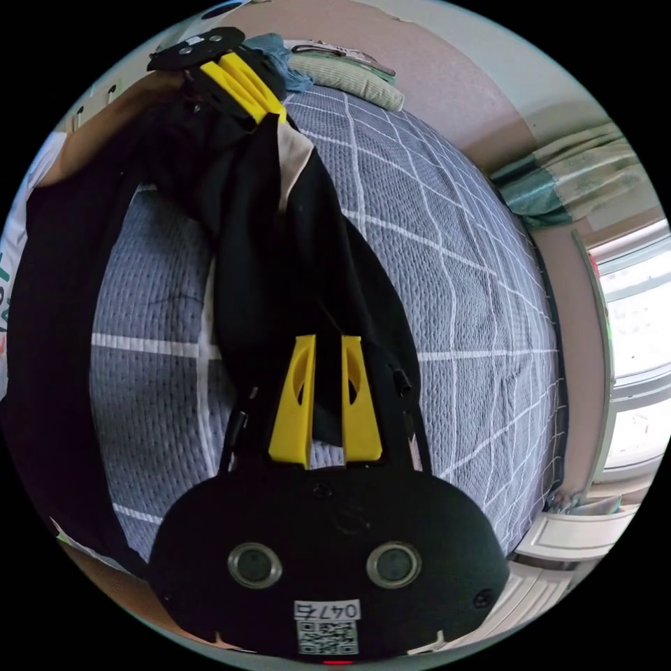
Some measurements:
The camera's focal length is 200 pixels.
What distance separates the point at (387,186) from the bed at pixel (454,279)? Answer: 17.8 centimeters.
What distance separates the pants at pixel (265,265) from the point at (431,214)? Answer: 30.1 centimeters.
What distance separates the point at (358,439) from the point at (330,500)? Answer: 2.5 centimeters.
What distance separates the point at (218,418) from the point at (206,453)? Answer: 3.5 centimeters.
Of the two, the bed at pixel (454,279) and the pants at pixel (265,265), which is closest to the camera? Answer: The pants.
